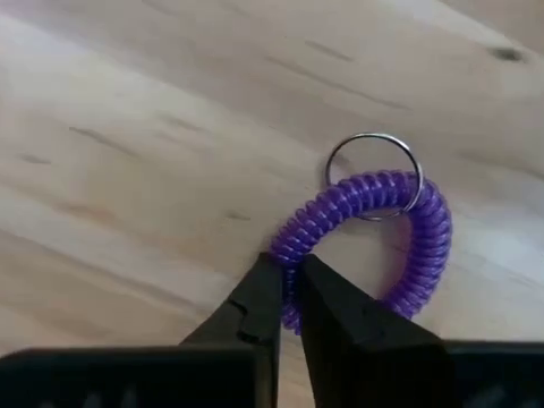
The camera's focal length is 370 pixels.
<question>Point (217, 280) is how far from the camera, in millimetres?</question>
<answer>120 millimetres</answer>
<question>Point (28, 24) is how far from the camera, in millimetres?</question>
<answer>91 millimetres</answer>
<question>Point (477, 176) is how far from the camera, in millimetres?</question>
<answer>110 millimetres</answer>
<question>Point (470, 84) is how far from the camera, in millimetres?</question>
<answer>100 millimetres</answer>
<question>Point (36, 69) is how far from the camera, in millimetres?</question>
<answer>95 millimetres</answer>
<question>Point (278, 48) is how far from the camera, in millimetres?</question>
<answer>95 millimetres</answer>
